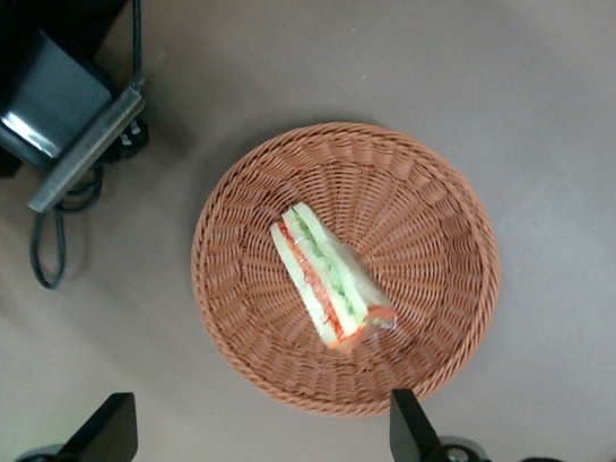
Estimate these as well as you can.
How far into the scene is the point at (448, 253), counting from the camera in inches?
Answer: 17.3
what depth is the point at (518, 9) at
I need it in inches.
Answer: 15.6
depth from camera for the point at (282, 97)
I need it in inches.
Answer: 17.4
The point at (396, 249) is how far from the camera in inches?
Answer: 17.3
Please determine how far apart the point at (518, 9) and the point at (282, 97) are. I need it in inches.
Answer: 9.0
